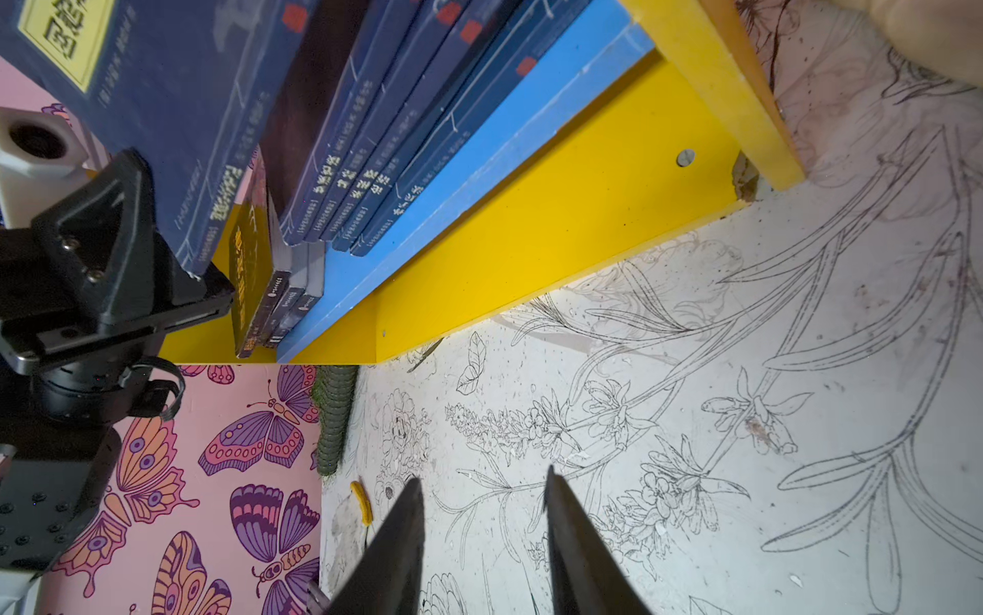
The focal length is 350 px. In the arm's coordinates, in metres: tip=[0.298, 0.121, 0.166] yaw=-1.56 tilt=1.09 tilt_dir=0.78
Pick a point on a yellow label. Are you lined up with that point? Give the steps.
Yellow label: at (72, 35)
Spot straight below the gripper: (707, 438)
Offset right in the image ≈ -0.109 m
Offset up in the image ≈ 0.158 m
Image right, in the arm's axes = (cos(yaw), sin(yaw)) = (cos(-1.56), sin(-1.56)) = (0.011, -1.000)
Image up, in the arm's axes = (-sin(yaw), cos(yaw)) = (1.000, 0.011)
Move = offset right × image right + offset up × image up = -0.109 × (0.011, -1.000) + 0.158 × (1.000, 0.011) = (0.157, 0.111) m
Target = tip + move = (0.298, 0.121) + (0.157, 0.111) = (0.455, 0.232) m
Distance to move = √(0.157² + 0.111²) = 0.192 m
Lined up (within 0.02 m)? 0.192 ≥ 0.02, so no
